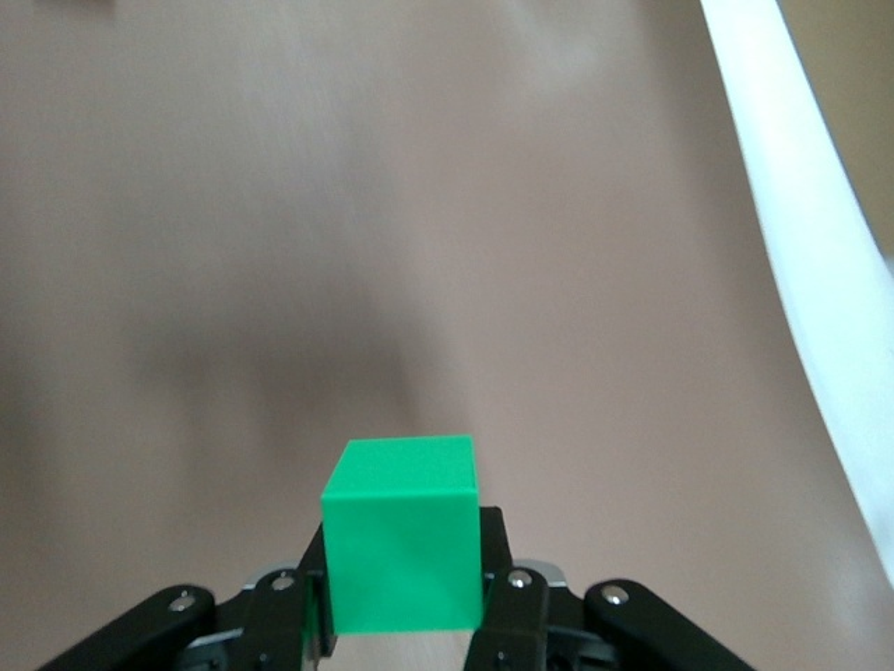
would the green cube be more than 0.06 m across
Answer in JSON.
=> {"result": false}
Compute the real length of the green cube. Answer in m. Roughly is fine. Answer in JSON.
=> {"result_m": 0.05}
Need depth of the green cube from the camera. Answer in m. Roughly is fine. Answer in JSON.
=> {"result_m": 0.12}
